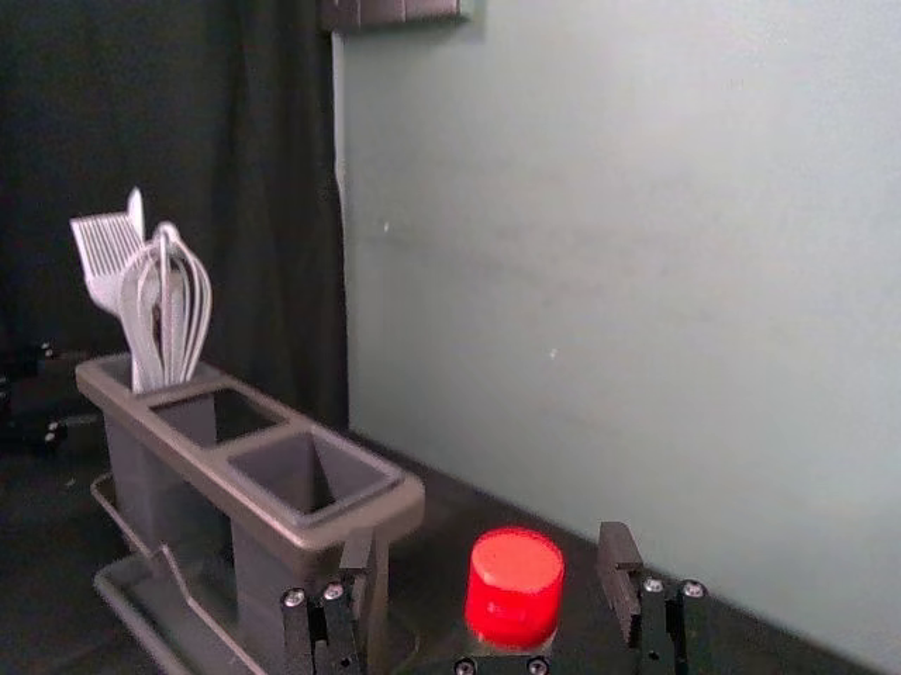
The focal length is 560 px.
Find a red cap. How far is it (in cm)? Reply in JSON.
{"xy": [515, 587], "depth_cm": 16.0}
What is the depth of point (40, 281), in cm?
75.9
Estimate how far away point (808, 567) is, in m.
0.645
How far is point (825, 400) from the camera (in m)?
0.597
